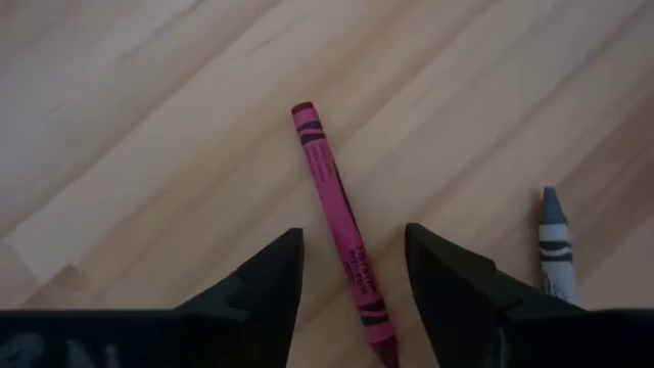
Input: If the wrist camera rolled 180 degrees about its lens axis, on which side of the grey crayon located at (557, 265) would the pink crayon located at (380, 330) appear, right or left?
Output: Right
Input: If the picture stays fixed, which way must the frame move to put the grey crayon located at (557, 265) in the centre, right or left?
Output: Right
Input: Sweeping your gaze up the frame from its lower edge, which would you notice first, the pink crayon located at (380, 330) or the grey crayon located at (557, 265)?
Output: The pink crayon
